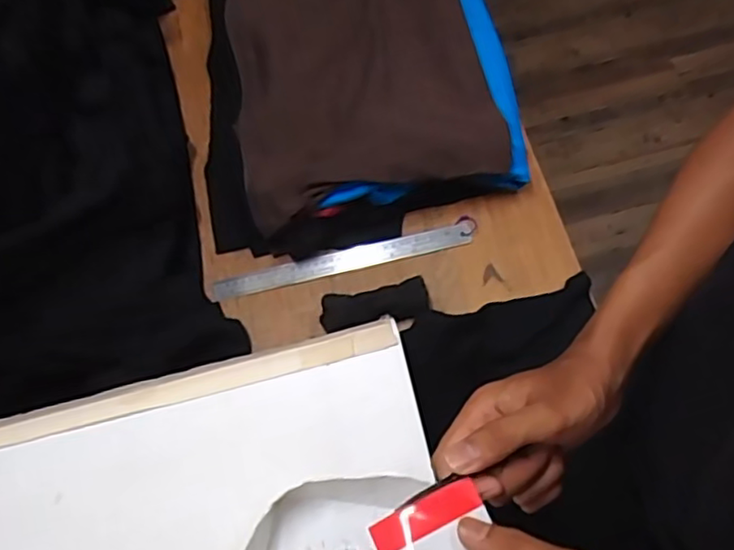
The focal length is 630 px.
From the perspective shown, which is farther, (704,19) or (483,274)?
(704,19)

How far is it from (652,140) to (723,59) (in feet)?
1.27

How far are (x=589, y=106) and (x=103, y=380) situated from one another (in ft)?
4.94

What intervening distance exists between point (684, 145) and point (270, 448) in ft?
5.08

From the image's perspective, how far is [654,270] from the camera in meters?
0.41

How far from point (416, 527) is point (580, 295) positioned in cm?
45.7

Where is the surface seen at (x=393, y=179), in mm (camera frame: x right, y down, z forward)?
(34, -114, 757)

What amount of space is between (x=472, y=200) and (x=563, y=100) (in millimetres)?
1124

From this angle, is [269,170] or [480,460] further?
[269,170]

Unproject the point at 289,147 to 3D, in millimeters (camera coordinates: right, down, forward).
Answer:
(-91, -159, 804)

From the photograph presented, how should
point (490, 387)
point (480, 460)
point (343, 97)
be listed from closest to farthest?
1. point (480, 460)
2. point (490, 387)
3. point (343, 97)

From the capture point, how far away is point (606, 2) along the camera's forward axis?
1.89 m

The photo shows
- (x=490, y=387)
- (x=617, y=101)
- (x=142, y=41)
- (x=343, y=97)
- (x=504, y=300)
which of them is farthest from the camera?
(x=617, y=101)

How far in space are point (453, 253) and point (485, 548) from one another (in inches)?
19.18

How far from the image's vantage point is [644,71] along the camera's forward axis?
179.1cm

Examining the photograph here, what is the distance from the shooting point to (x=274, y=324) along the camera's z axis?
0.80 meters

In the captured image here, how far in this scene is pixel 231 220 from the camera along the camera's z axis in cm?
85.5

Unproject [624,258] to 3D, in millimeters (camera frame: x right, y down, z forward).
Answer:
(683, -43, 1586)

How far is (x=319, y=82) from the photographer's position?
0.85 meters

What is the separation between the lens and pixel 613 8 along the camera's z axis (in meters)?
1.88

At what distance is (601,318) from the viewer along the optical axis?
403 mm

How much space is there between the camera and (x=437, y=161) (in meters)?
0.76
